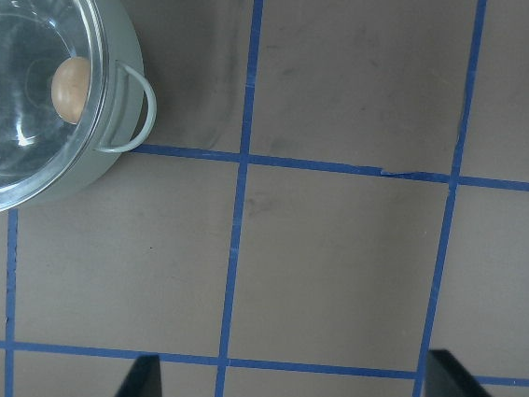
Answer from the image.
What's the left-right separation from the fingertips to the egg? I'd say 0.177 meters to the left.
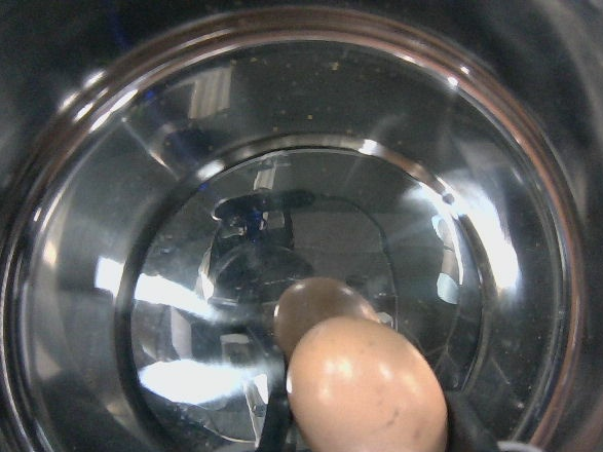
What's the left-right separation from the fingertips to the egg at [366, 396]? I'd say 0.004 meters to the left.
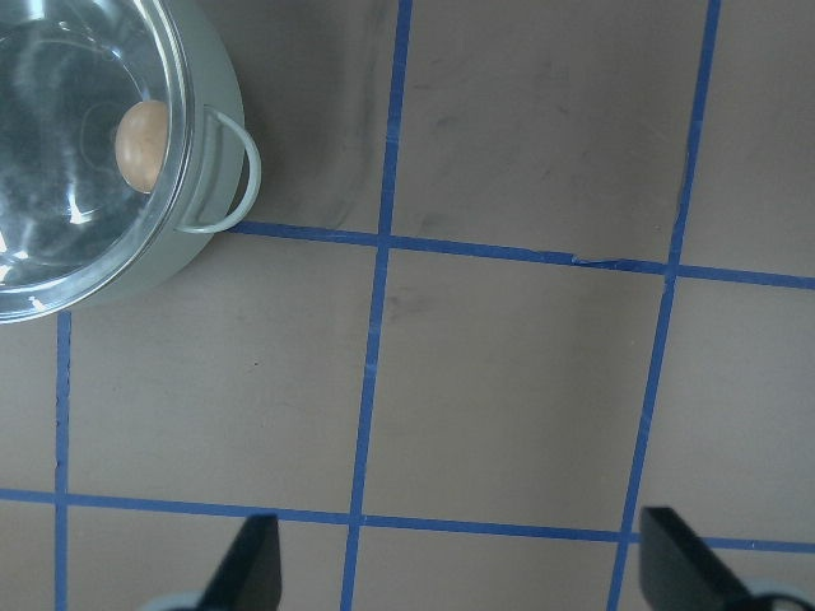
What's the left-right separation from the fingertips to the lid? I'd say 0.237 meters to the left.
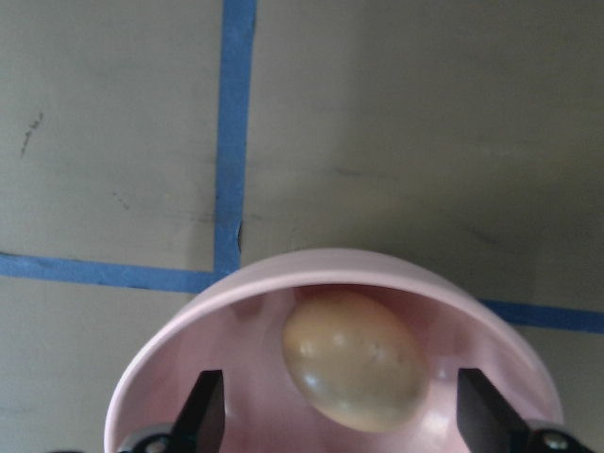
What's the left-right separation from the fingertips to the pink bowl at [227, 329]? I'd say 0.040 meters to the left.
